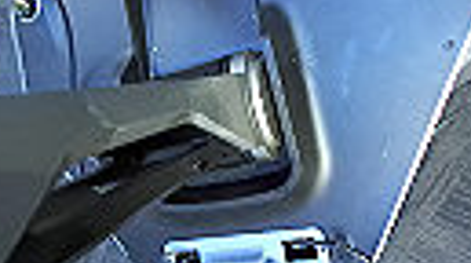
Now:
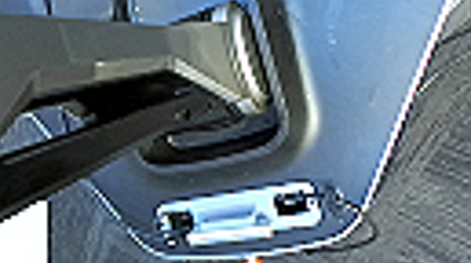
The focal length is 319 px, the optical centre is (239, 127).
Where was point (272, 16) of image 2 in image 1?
[286, 63]
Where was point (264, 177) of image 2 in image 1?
[274, 220]
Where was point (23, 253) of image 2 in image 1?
out of view
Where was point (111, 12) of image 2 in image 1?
[129, 52]
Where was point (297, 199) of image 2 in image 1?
[306, 243]
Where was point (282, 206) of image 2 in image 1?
[290, 250]
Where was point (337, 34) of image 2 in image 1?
[350, 85]
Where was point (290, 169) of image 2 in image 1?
[300, 214]
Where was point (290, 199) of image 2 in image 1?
[299, 243]
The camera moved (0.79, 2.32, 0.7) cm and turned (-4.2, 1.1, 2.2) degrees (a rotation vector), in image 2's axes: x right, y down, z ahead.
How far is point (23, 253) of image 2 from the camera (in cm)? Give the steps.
In image 1: out of view, so can't triangulate
Depth by eye: about 74.6 cm
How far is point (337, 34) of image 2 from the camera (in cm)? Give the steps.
In image 1: (350, 85)
Lens distortion: small
With the camera's turn undone = (350, 85) rotated by (4.2, -1.1, -2.2) degrees = (342, 57)
Parallax in y = 57 - 34 = 23 px
Pixels from centre = 57 - 127 = -70 px
Depth = (focal length * move down - pixels from centre * move ahead) / parallax = (319 * 2.32 - (-70) * 0.7) / 23 = (740.08 - (-49)) / 23 = 789.08 / 23 = 34.3 cm
